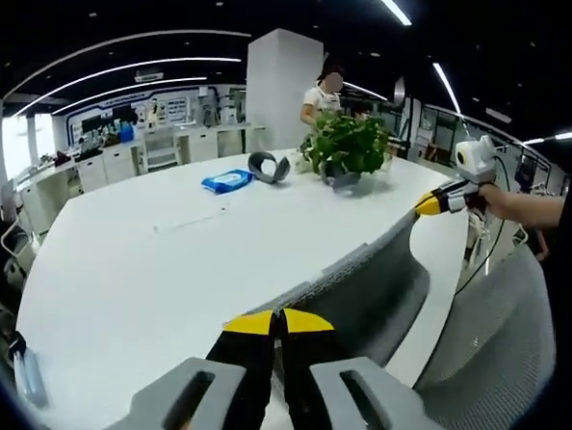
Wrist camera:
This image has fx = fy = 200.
<question>Tell me how far into the scene the potted plant at (346, 147) sits, measured from the camera. Give it in meters.</question>
<answer>0.72 m</answer>
<question>Is the blue wipes pack at (228, 180) nearer to the point the photo was taken from than the white table at (129, 272)? Return a boolean.</question>
<answer>false</answer>
<question>How far apart are the potted plant at (346, 147) and pixel (253, 223) in real space, point to point in meters?</question>
<answer>0.47 m</answer>
<question>Given pixel (185, 149) and pixel (259, 93), return the one closer to the camera.</question>
<answer>pixel (185, 149)</answer>
